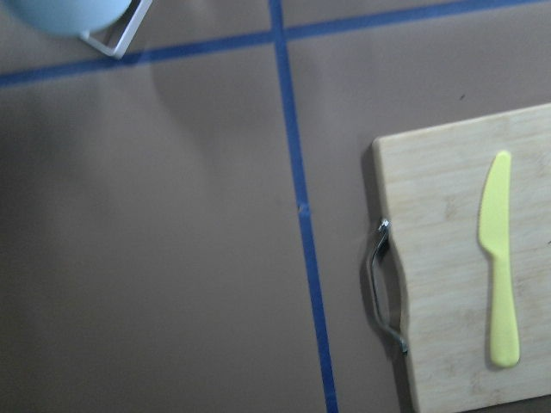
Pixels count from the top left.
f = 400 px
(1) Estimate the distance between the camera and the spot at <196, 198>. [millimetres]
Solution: Its depth is about 316 mm.
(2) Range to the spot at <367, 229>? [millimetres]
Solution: 323 mm or so.
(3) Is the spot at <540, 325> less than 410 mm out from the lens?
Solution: yes
